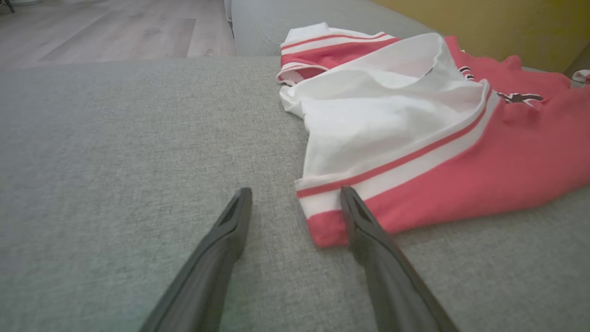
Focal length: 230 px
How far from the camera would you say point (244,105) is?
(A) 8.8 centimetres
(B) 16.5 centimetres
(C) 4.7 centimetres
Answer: (B)
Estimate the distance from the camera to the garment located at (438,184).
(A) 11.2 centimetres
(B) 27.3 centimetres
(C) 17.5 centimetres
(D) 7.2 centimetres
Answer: (A)
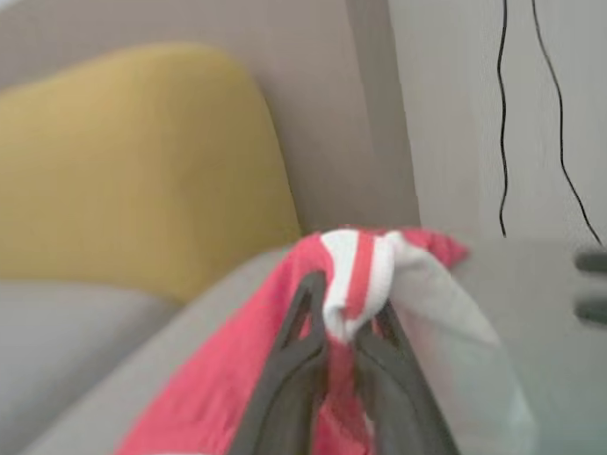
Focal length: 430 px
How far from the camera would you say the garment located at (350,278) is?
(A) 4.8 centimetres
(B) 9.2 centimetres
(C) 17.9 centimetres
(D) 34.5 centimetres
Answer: (B)
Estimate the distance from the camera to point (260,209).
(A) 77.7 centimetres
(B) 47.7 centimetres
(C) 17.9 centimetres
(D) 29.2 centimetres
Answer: (A)
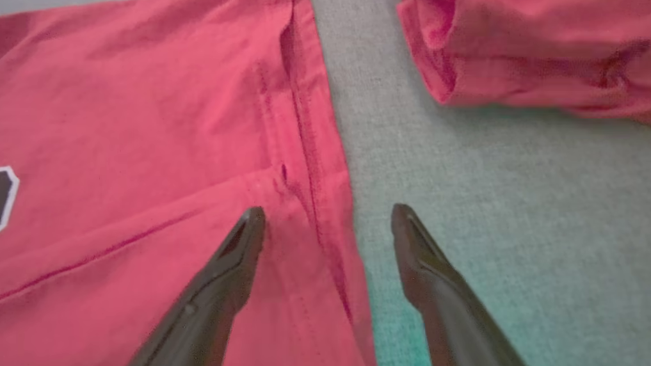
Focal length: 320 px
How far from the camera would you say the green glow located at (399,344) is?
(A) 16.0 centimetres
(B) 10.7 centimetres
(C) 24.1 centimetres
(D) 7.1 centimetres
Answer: (B)
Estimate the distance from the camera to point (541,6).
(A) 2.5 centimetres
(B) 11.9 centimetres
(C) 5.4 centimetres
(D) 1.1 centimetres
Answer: (B)
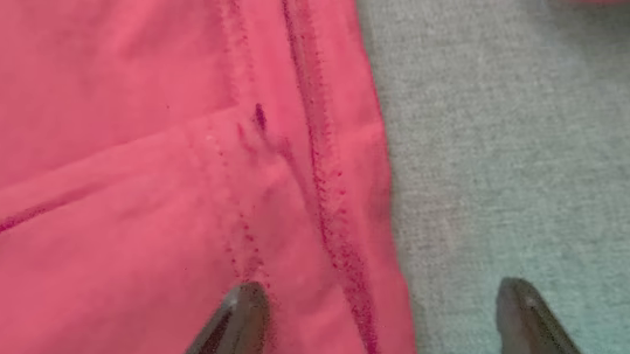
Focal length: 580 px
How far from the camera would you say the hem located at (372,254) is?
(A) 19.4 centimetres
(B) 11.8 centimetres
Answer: (B)
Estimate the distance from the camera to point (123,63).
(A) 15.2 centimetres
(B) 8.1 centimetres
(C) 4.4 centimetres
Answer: (A)
